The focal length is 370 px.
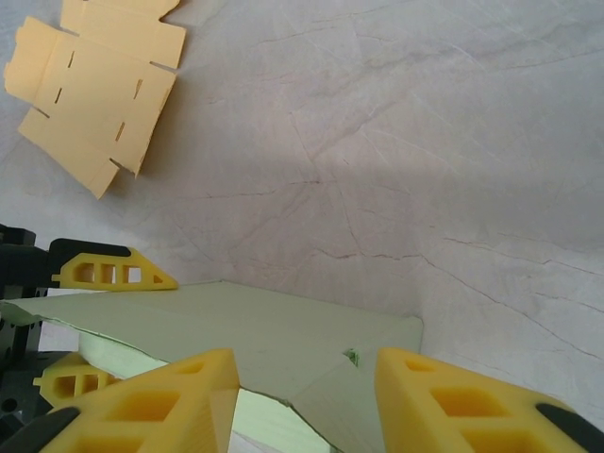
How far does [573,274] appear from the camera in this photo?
175 millimetres

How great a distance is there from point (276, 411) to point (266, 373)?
1.1 centimetres

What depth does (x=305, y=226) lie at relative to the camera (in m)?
0.25

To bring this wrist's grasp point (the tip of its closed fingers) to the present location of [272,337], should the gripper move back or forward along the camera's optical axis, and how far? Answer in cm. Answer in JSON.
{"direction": "forward", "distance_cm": 5.8}

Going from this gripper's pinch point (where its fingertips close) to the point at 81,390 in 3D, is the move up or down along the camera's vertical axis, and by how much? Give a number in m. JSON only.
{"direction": "down", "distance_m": 0.047}

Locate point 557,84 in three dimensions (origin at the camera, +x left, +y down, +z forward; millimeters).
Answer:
(-132, -73, 187)

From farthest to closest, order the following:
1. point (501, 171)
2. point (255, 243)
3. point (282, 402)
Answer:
point (255, 243) → point (501, 171) → point (282, 402)

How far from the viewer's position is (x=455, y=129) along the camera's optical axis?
8.25 inches

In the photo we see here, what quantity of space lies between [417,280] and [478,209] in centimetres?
5.1

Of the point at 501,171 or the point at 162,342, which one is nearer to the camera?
the point at 162,342

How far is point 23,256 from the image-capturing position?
7.09 inches

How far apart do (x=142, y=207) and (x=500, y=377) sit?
0.30 metres

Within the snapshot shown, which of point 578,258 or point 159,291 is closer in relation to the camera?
point 578,258

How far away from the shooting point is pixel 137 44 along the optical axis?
1.210 feet

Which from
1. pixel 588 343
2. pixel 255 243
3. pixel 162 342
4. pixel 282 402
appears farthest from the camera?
pixel 255 243

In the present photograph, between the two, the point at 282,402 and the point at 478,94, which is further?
the point at 478,94

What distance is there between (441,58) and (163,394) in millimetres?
226

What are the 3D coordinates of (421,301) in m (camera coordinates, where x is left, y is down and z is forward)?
(-0.070, 0.042, 0.209)

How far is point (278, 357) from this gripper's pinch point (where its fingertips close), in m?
0.04

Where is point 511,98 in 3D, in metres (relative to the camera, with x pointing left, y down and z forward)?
(-0.114, -0.069, 0.197)

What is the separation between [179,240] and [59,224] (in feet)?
0.63

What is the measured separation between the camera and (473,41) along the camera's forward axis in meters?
0.21

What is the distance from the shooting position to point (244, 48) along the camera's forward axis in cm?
29.7

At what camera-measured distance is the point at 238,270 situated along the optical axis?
0.28m

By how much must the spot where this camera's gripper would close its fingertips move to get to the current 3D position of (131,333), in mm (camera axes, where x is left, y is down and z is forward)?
(67, 7, 53)

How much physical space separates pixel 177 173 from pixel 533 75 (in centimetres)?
26.3

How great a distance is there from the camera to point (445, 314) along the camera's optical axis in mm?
202
